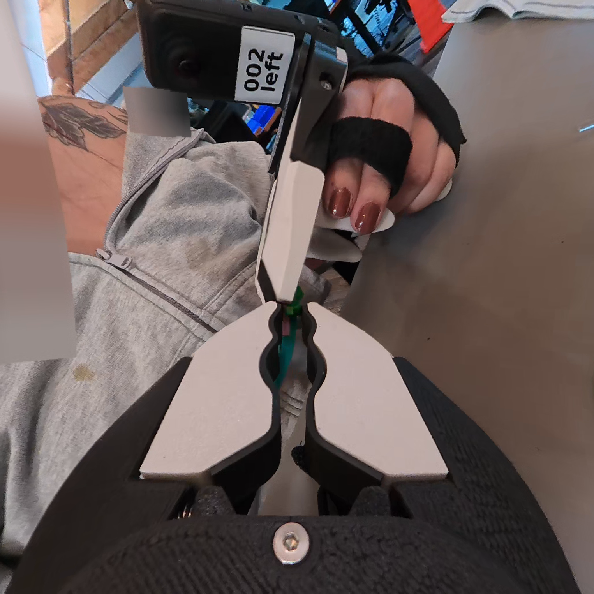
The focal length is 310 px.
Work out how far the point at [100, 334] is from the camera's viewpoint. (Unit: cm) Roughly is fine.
20 centimetres.
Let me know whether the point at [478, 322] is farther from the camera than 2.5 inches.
Yes.
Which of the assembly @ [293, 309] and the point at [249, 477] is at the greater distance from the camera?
The assembly @ [293, 309].
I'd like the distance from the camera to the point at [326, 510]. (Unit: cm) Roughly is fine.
14 centimetres.
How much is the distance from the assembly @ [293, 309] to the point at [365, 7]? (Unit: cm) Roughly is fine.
501 centimetres.
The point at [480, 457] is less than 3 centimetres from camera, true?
No.
